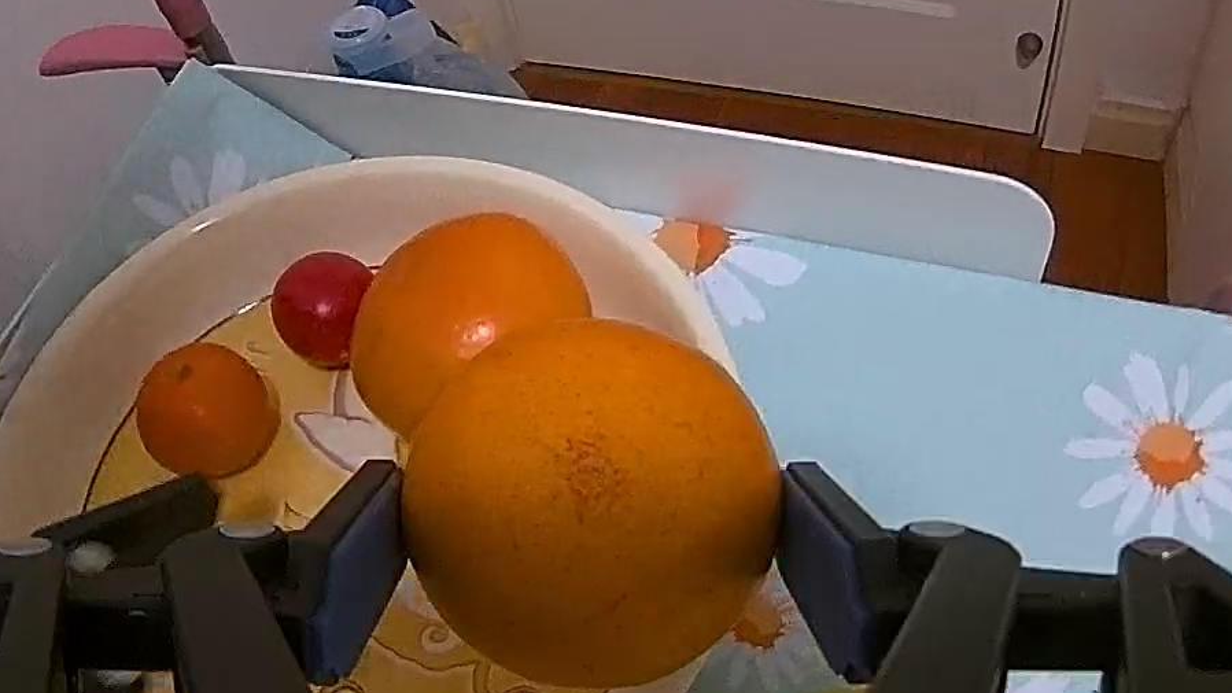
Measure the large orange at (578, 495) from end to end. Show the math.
Real span ≈ 4.8 cm
Edges: (431, 409), (749, 595)
Span in the image = √((749 − 431)² + (595 − 409)²) = 368 px
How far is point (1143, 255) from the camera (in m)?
1.176
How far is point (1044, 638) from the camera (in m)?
0.085
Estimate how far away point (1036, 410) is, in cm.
24.8
